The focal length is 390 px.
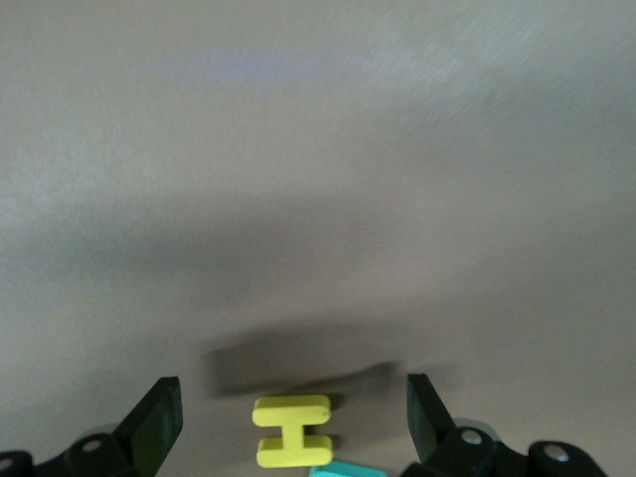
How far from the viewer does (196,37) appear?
132 millimetres

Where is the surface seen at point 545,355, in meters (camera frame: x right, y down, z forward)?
(0.093, 0.048, 0.158)

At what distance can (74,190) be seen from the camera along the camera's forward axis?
14.3cm

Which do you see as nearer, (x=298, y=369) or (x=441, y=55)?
(x=441, y=55)

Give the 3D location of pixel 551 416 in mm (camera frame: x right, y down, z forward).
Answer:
(99, 76, 164)

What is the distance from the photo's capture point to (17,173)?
0.141 meters

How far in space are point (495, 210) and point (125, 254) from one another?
0.469 ft

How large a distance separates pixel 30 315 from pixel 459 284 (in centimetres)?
17.2

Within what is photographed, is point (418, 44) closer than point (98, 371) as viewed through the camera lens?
Yes

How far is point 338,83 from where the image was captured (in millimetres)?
136

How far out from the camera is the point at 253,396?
162 millimetres

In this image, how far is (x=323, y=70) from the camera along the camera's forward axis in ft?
0.442

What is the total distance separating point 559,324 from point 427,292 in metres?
0.057

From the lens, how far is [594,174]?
5.62 inches

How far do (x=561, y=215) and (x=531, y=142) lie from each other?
0.101ft

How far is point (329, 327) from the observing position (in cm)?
15.5
